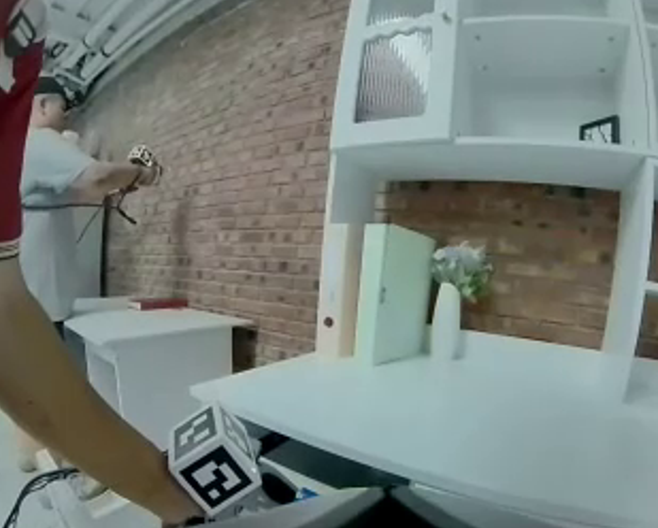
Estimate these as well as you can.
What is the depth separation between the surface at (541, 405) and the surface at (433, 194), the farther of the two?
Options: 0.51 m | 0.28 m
0.51 m
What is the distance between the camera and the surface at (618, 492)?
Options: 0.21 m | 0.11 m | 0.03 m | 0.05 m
0.21 m
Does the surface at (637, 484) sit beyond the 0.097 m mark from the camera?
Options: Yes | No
Yes
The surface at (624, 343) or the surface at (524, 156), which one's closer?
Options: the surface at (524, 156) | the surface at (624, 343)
the surface at (624, 343)
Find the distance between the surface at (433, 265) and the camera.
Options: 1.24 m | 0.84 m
0.84 m
